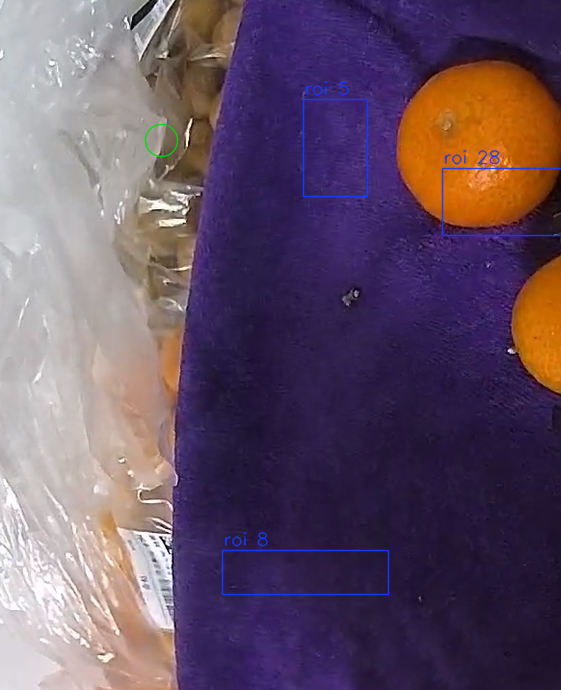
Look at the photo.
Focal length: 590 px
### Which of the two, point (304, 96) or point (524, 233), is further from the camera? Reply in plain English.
Point (304, 96) is the farther one.

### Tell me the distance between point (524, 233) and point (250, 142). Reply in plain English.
8.6 cm or so.

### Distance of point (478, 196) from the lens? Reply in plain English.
I'd estimate 12.0 cm.

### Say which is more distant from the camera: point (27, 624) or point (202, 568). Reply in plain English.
The more distant is point (27, 624).

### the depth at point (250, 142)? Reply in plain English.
I'd say 17.0 cm.

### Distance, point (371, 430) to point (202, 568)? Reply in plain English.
The distance is about 8.9 cm.

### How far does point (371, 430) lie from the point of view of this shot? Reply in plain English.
17.5 cm from the camera.

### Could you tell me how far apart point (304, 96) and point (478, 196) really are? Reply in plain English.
Estimated: 7.2 cm.

